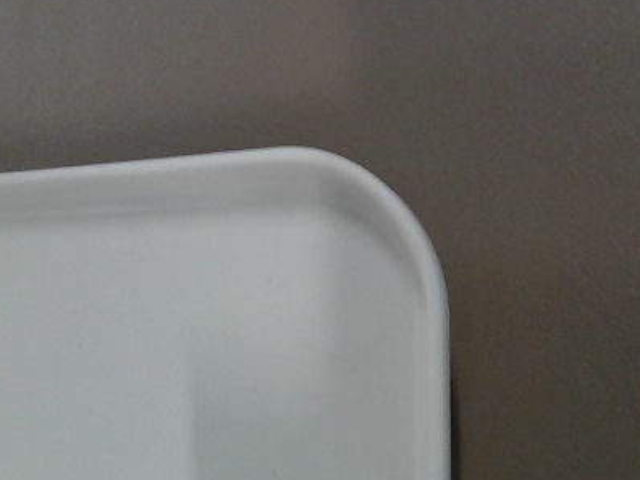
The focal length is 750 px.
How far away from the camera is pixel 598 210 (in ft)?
0.54

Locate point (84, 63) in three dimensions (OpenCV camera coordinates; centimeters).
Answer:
(-7.3, -5.5, 24.3)

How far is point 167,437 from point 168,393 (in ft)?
0.04

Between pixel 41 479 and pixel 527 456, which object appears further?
pixel 41 479

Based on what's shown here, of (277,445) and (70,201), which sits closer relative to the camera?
(277,445)

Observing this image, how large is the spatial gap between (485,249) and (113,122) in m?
0.12

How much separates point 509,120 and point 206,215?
0.279ft

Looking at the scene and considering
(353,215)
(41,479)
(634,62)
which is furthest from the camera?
(41,479)

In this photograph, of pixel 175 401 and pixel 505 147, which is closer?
pixel 505 147

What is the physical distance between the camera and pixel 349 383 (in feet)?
0.61

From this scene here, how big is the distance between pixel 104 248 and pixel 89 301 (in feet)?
0.05

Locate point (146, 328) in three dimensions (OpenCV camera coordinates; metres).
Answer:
(-0.048, 0.025, 0.211)

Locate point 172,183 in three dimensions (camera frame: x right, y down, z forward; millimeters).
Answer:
(-40, -15, 206)

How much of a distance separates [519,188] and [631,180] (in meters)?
0.03

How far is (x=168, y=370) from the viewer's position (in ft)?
0.68

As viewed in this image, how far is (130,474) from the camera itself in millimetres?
209

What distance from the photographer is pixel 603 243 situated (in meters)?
0.16

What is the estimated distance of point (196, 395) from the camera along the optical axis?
203 millimetres

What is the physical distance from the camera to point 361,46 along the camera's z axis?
196mm

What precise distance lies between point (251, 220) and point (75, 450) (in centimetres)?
8.5

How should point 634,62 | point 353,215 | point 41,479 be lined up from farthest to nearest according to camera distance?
point 41,479
point 353,215
point 634,62

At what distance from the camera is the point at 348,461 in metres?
0.18

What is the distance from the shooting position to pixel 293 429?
190 millimetres
